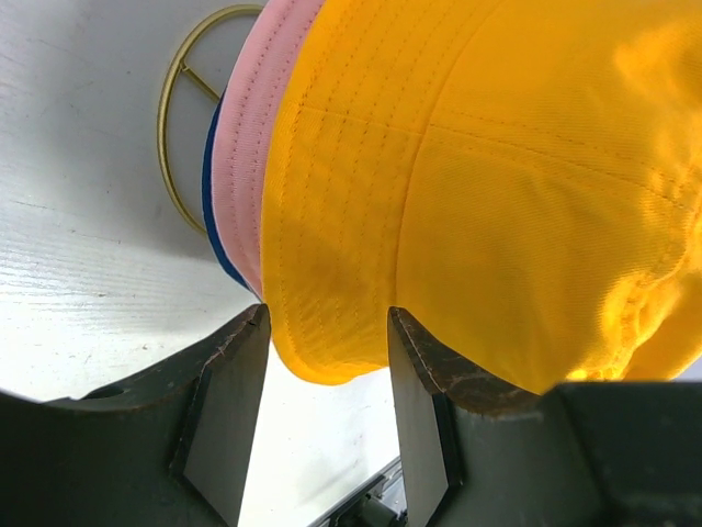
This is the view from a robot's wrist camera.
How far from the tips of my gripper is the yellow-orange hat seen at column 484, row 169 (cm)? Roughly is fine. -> 7 cm
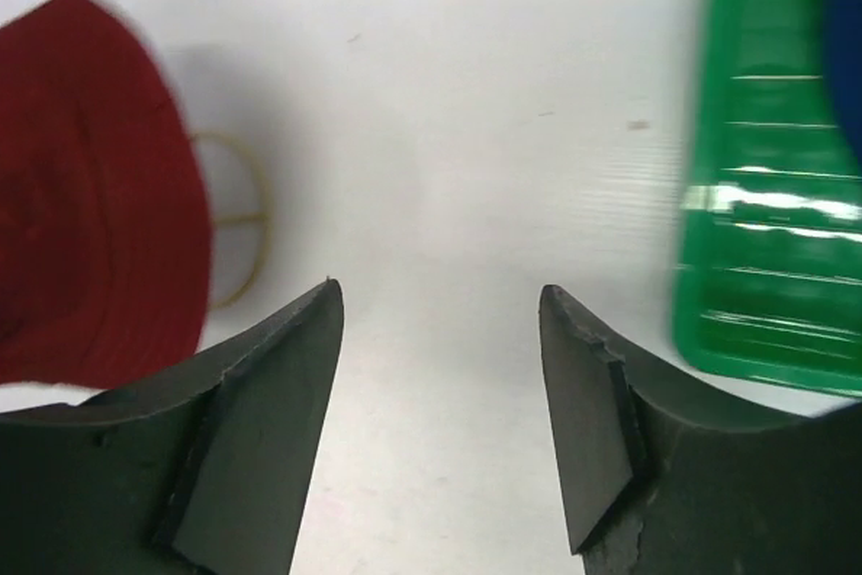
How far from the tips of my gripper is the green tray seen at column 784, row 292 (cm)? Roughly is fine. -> 23 cm
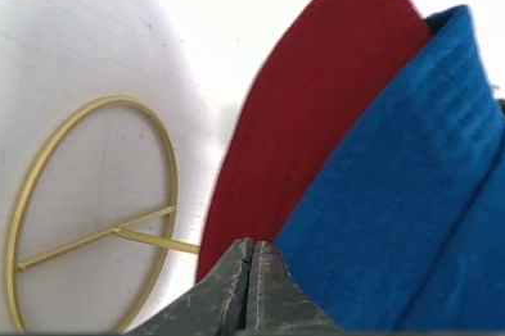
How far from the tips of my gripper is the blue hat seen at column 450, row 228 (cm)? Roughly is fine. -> 8 cm
